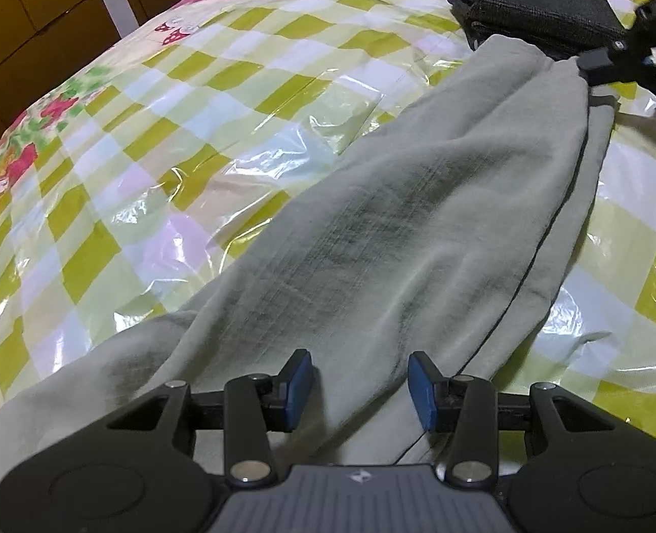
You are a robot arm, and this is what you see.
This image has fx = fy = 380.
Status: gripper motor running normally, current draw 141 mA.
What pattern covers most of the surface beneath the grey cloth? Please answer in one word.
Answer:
Checkered
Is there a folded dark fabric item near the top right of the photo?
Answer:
Yes, there is.
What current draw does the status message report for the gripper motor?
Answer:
It reports 141 mA.
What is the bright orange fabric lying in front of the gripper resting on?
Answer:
The fabric in front of the gripper is grey rather than orange, and it rests on a plastic-covered surface.
Let me know the depth of the bed at pixel (216, 87). Give it in millimeters.
Answer:
354 mm
